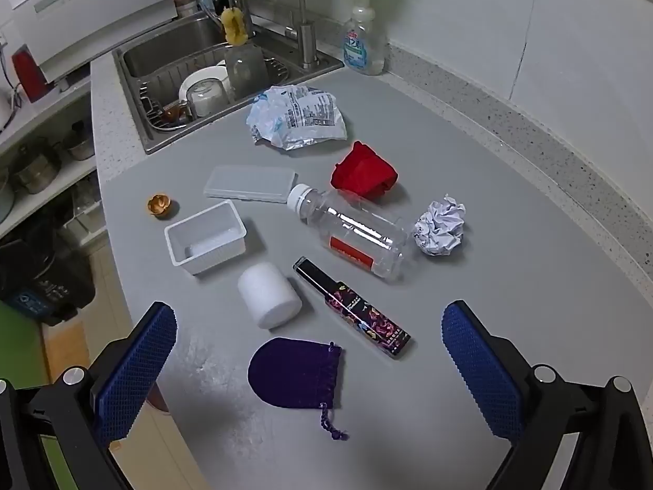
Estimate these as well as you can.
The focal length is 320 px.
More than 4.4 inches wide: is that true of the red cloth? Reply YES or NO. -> NO
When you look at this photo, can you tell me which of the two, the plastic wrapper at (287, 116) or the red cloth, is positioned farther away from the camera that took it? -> the plastic wrapper
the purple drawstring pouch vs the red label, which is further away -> the red label
